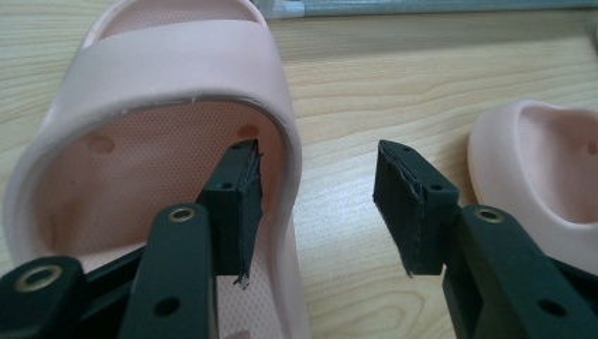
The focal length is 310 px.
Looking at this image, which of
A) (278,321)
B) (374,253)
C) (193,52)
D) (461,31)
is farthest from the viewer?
(461,31)

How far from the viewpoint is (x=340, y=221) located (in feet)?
0.543

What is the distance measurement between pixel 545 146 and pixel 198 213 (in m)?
0.223

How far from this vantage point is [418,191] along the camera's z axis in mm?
82

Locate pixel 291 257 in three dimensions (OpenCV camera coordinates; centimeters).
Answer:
(-0.4, 4.3, 14.9)

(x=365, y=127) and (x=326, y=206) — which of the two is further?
(x=365, y=127)

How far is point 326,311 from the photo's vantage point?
0.466 ft

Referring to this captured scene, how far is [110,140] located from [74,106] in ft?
0.210

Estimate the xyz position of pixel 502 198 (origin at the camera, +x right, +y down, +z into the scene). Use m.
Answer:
(0.110, 0.016, 0.164)

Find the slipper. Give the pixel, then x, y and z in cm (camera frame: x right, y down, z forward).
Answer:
(169, 78), at (-4.0, -2.8, 9.4)

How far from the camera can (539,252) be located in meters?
0.061

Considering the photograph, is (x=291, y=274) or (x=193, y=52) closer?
(x=193, y=52)

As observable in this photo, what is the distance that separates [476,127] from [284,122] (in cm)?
14.1

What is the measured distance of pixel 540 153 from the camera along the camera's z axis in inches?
7.74

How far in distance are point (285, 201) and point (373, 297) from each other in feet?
0.231

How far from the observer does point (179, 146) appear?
145mm

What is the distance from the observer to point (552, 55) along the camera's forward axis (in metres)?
0.294

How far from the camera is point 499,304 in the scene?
53mm
